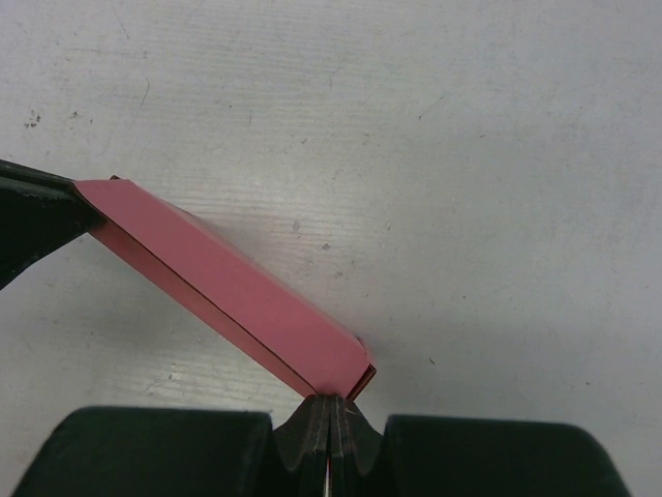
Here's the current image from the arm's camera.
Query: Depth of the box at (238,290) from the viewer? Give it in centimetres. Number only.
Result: 15.3
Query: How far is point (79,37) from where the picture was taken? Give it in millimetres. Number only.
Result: 254
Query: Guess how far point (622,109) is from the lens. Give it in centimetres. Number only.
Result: 23.8
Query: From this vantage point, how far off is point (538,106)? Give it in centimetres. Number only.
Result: 24.0
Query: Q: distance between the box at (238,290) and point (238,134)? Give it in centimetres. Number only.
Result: 12.6
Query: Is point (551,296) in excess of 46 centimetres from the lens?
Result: nope
